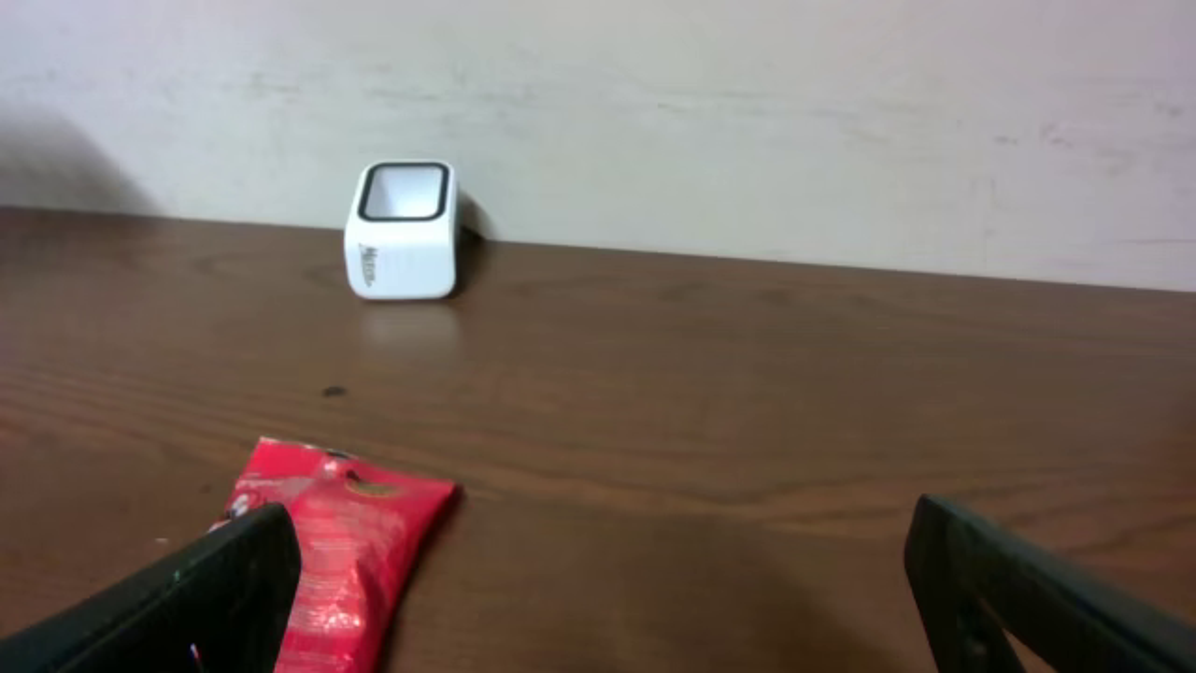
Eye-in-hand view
> Is it false that the red packet @ (363, 507) is closer to the camera than the white barcode scanner?
no
> If the rule is 'grab the white barcode scanner unless it is farther from the camera than the red packet @ (363, 507)', should the white barcode scanner be grabbed?
no
> Sweeping upward from the bottom border of the picture, would the red packet @ (363, 507) be reached after the white barcode scanner?
no
> If objects in the photo were listed from top to bottom, which of the white barcode scanner or the red packet @ (363, 507) would come earlier?
the white barcode scanner
